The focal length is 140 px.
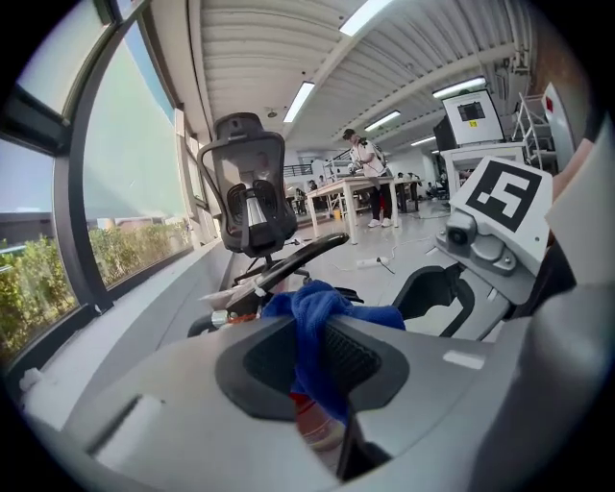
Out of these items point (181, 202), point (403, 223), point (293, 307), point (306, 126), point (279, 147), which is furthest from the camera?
point (306, 126)

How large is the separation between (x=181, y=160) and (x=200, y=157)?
1381 millimetres

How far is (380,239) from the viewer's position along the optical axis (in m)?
1.58

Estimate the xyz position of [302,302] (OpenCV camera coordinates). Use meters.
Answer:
(-0.003, 0.042, 0.098)

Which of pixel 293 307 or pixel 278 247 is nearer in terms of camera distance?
pixel 293 307

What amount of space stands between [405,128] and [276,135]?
5467 mm

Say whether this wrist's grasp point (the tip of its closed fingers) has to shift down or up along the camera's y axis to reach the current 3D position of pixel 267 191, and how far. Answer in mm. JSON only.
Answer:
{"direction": "up", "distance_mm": 375}

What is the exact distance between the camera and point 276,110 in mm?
2436

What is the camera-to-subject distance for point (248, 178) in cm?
79.3

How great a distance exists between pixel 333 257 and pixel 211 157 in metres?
1.26

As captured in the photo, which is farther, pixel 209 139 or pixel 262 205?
pixel 209 139

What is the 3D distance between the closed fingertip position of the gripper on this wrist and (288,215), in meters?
0.84

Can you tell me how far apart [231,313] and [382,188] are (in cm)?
250.6

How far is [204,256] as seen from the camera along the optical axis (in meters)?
0.87

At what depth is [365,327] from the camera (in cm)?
7.3

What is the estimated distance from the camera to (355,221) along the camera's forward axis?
159.5 centimetres

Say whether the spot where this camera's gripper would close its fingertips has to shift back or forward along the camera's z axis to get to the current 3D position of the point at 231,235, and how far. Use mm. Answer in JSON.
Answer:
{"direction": "forward", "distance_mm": 689}

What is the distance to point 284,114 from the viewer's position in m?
2.61

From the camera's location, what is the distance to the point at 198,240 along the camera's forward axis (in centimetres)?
137.6

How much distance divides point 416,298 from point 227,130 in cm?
99.6

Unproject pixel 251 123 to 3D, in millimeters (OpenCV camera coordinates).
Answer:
(-311, -684, 658)

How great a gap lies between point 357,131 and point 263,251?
498.2cm

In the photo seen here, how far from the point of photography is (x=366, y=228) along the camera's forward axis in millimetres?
2308

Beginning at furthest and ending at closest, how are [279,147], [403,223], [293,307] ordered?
[403,223] → [279,147] → [293,307]

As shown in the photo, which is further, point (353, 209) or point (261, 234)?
point (353, 209)

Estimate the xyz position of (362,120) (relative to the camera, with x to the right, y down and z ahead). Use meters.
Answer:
(1.586, -3.425, 3.171)

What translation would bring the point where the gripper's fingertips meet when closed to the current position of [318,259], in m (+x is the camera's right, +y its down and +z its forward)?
(0.117, 0.112, 1.304)
